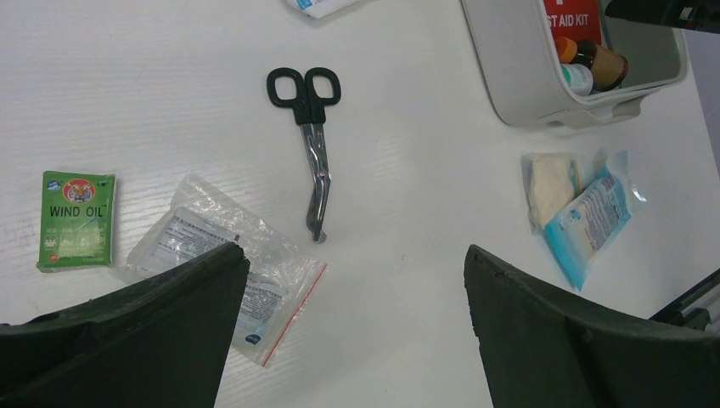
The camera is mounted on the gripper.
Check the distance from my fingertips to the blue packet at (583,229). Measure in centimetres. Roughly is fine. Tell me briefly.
roughly 38 cm
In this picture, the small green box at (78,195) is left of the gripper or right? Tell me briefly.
From what I can see, left.
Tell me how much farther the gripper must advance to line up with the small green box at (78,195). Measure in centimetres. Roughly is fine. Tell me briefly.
Around 6 cm to go.
